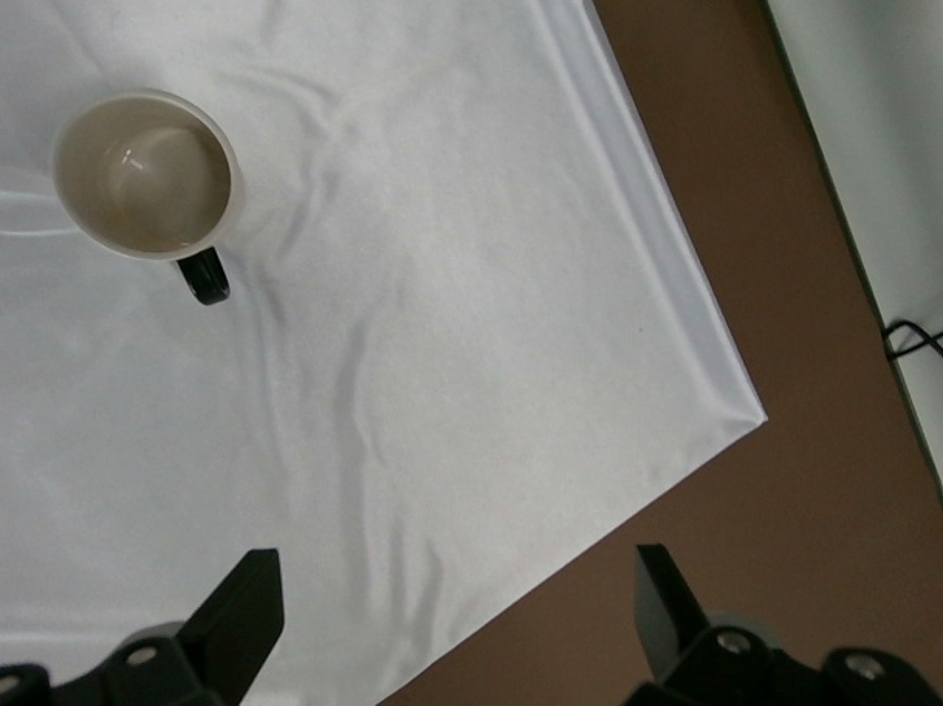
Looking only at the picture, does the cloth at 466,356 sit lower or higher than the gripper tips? In the picture, the cloth at 466,356 appears higher than the gripper tips.
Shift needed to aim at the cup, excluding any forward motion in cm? Go 22.8cm to the left and 14.1cm up.
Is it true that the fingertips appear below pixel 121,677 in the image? No.
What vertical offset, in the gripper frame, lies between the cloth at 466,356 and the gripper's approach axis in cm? I'd say 0.5cm up.
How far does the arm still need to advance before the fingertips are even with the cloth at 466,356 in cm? Around 33.2cm to go.
